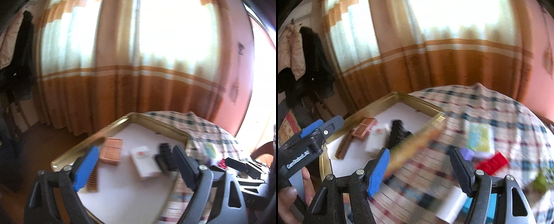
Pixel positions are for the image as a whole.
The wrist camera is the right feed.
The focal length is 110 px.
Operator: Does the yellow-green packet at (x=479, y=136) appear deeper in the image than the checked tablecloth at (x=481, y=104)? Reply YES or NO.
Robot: NO
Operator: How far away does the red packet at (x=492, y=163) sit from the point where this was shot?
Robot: ~5.3 in
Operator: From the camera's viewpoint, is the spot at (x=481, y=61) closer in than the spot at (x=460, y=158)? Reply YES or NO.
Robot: NO
